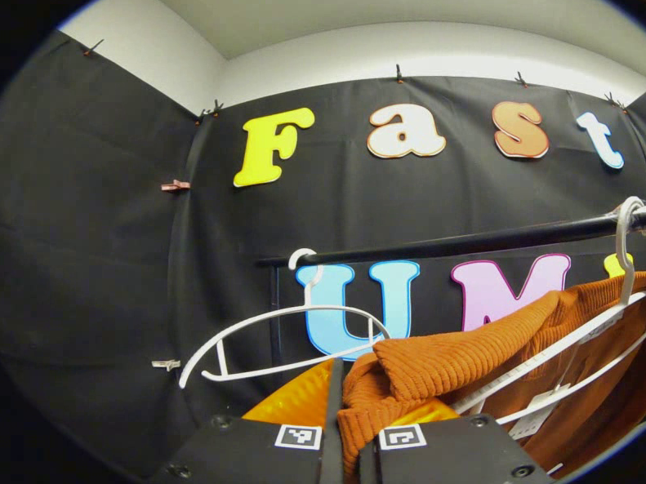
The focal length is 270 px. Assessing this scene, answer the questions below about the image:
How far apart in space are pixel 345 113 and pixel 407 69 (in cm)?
37.7

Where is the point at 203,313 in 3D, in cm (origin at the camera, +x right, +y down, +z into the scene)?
(-41.8, 28.0, 80.9)

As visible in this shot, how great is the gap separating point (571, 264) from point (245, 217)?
3.290ft

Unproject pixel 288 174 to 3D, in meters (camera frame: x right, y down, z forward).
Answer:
(-0.114, -0.246, 0.811)

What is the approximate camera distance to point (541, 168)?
0.53m

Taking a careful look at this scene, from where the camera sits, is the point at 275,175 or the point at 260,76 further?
the point at 260,76

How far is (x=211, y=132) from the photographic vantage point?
102.0cm

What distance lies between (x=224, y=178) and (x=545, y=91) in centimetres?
128.7

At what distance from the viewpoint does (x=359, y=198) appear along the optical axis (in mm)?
715

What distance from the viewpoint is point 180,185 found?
937 mm

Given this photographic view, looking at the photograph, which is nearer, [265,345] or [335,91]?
[265,345]

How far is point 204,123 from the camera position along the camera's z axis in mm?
1057

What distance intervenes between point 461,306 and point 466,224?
24.2cm

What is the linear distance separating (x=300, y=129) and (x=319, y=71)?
95.0 cm

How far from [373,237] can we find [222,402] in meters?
0.81

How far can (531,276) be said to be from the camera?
502mm

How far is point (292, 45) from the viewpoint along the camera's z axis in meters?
1.58

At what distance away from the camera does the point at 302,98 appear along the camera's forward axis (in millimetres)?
885

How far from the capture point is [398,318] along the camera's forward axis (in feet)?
1.97

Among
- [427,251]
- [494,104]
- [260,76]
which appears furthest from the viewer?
[260,76]

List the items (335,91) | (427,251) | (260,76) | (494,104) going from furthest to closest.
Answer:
(260,76) > (335,91) > (494,104) > (427,251)

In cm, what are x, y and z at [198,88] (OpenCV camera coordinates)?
(-94.2, -123.9, 142.6)
